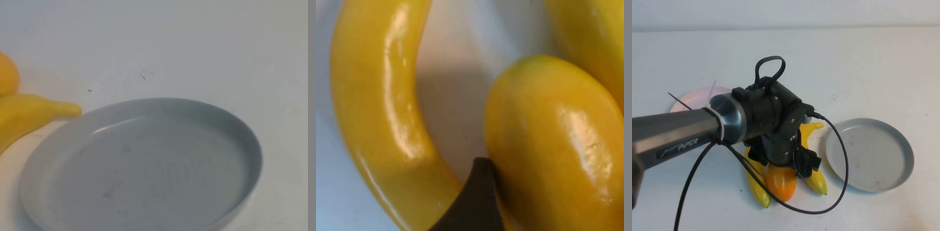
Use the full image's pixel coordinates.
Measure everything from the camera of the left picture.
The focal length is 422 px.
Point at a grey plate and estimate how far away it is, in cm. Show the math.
Position in the image: (140, 176)
Opposite edges: (20, 198), (261, 158)
Span in the image = sqrt((261 - 20)^2 + (198 - 158)^2) = 244 px
Real span: about 18.0 cm
Distance from the camera = focal length * real span / span in the image = 422 * 18.0 / 244 = 31.1 cm
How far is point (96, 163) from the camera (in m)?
0.351
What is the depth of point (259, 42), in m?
0.528
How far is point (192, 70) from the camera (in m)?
0.474
